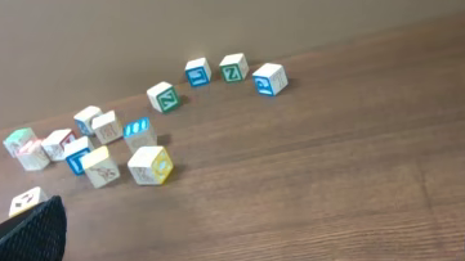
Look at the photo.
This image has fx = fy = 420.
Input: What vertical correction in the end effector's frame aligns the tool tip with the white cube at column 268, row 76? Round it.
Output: The up/down move of the end effector in its own frame that lines it up with the white cube at column 268, row 76 is 16 centimeters down.
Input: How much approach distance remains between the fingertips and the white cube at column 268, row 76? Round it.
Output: 40 centimeters along the approach axis.
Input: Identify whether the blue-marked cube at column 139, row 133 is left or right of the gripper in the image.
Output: Left for the blue-marked cube at column 139, row 133.
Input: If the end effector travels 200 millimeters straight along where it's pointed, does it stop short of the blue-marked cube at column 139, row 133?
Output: yep
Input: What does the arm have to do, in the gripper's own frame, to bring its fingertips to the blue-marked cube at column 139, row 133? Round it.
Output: Move the gripper 15 centimeters to the left, 20 centimeters down and 34 centimeters forward.
